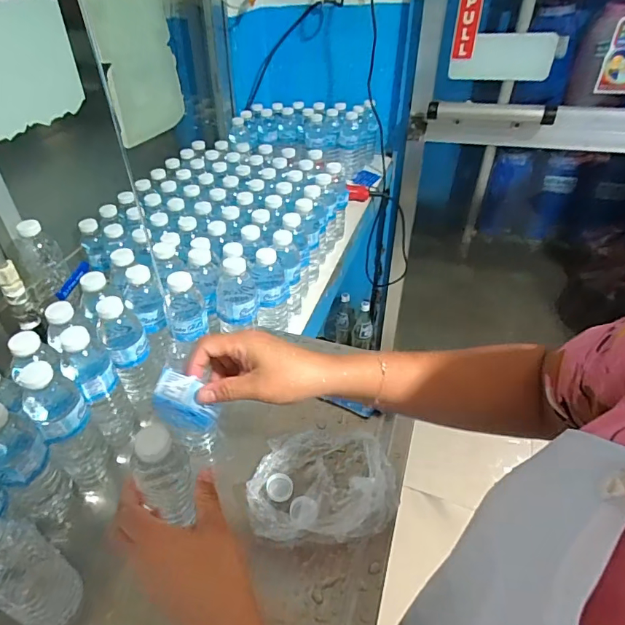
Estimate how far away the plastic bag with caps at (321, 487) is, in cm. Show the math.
Endpoints: (245, 486), (397, 486)
True size: about 18.1 cm
Size in the image = 397 - 245 = 152 px
Focal length: about 440 px
Depth = focal length * true size / size in the image = 440 * 18.1 / 152 = 52.4 cm
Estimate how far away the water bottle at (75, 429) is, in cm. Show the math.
Endpoints: (23, 366), (115, 508)
True size: about 20.3 cm
Size in the image = sqrt((115 - 23)^2 + (508 - 366)^2) = 169 px
Depth = focal length * true size / size in the image = 440 * 20.3 / 169 = 52.9 cm
